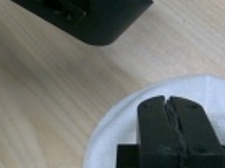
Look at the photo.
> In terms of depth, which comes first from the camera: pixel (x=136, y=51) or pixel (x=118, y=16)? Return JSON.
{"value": "pixel (x=118, y=16)"}
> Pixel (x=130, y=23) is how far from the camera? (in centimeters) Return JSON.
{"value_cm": 11.3}
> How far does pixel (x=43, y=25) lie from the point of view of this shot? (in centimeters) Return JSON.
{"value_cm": 16.1}
